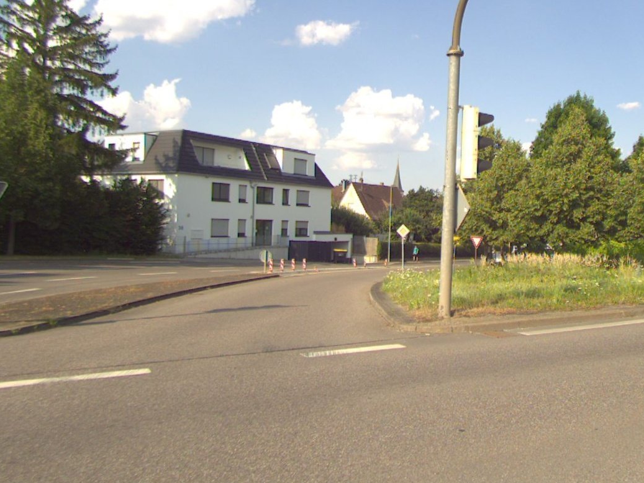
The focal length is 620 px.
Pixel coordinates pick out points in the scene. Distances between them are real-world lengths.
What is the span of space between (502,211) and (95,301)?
97.8 feet

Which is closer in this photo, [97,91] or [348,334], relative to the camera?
[348,334]

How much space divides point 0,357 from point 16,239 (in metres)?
32.5

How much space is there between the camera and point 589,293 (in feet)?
37.0

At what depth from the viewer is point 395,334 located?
8806mm

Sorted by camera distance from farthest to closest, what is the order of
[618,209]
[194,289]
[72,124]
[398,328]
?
1. [72,124]
2. [618,209]
3. [194,289]
4. [398,328]

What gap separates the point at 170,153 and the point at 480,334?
4535 centimetres

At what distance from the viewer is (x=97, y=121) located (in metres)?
41.7

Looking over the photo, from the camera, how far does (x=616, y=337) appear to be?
825 centimetres

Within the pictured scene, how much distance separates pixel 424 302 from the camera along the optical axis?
10.8m

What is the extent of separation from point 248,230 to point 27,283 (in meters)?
35.0

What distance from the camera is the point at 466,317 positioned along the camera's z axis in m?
9.51

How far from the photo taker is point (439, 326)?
9.12m

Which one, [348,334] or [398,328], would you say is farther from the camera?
[398,328]

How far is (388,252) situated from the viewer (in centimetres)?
6743

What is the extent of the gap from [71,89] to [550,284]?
38.9 metres

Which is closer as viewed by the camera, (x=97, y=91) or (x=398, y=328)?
(x=398, y=328)

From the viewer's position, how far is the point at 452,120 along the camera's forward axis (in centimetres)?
970

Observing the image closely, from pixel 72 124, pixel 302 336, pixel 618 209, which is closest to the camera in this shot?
pixel 302 336

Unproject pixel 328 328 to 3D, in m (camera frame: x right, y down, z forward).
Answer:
(0.14, 1.30, 9.66)

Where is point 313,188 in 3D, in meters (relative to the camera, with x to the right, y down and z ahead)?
(-0.66, -5.12, 62.75)

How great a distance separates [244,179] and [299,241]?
23.8 ft

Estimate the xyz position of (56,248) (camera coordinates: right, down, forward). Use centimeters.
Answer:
(-1575, 42, 3989)
